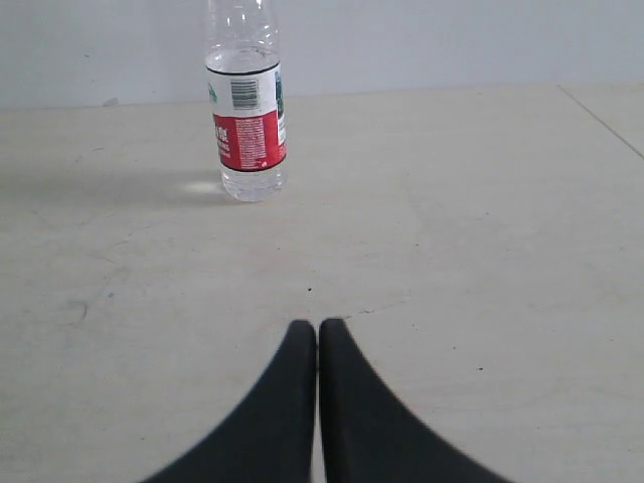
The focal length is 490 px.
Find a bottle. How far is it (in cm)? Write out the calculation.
Location: (243, 40)
Edge pixels: (211, 102), (282, 97)
Size in pixels = √((282 − 211)² + (102 − 97)²) = 71 px
Actual size ≈ 6.3 cm
Depth = focal length × actual size / size in pixels = 490 × 6.3 / 71 = 43.5 cm
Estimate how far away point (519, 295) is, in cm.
36.6
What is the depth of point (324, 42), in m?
0.627
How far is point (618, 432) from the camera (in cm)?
27.9
